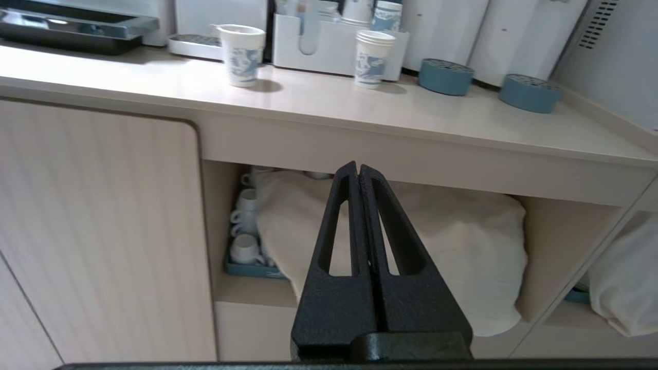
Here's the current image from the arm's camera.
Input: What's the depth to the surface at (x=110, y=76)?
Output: 547 millimetres
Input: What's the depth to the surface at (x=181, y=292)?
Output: 740 millimetres
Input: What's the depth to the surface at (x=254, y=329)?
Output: 854 millimetres
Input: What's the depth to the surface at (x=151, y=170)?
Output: 566 millimetres
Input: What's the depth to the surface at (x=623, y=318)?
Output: 896 millimetres
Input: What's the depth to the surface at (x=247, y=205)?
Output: 851 millimetres
